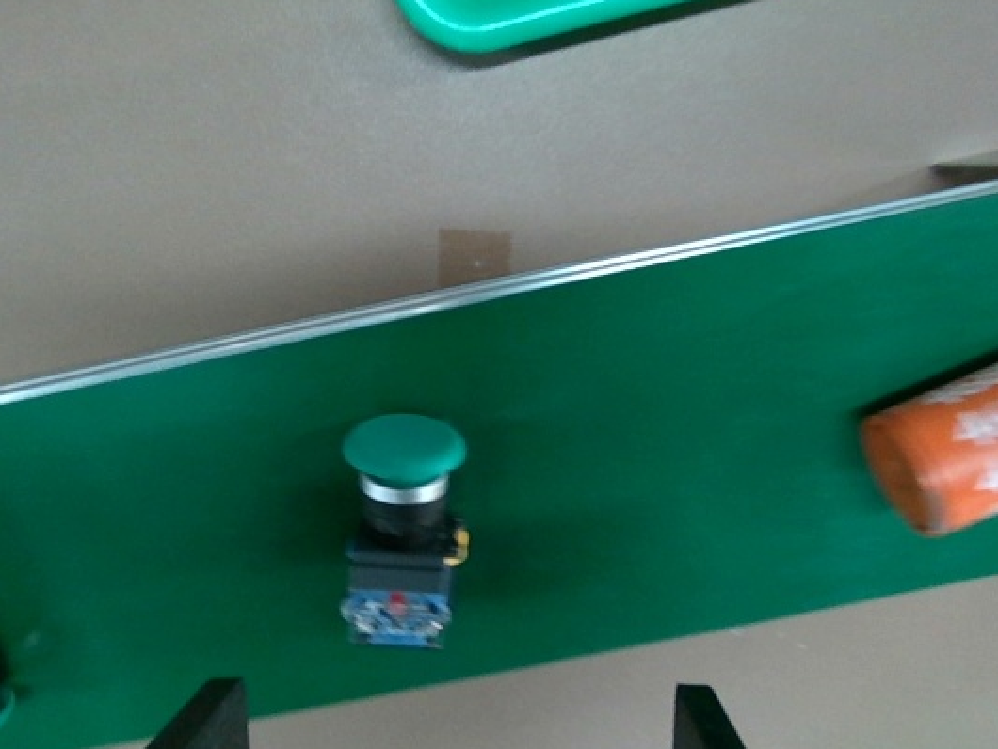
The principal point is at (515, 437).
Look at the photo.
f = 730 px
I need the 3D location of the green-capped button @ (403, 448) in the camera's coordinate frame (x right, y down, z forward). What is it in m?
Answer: (-0.036, 0.004, 0.239)
